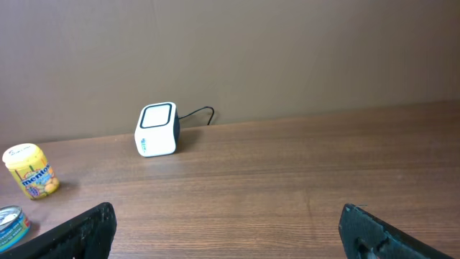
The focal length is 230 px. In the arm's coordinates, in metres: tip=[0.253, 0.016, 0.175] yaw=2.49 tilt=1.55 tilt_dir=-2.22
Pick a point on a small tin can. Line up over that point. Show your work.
Small tin can: at (15, 224)
Spot straight below the gripper: below the image
Error right in the image ≈ -0.350 m
Error up in the image ≈ 0.181 m
Image right, in the arm's axes = (cos(yaw), sin(yaw)) = (cos(2.49), sin(2.49)) = (-0.795, 0.606)
Image up, in the arm's axes = (-sin(yaw), cos(yaw)) = (-0.606, -0.795)
Move = error right * image right + error up * image up = -0.350 * (-0.795, 0.606) + 0.181 * (-0.606, -0.795) = (0.169, -0.356) m
Target = tip + move = (0.253, 0.016) + (0.169, -0.356) = (0.422, -0.340) m
Distance to move = sqrt(0.169^2 + (-0.356)^2) = 0.394 m
Lined up before moving (within 0.02 m)? 0.394 >= 0.02, so no
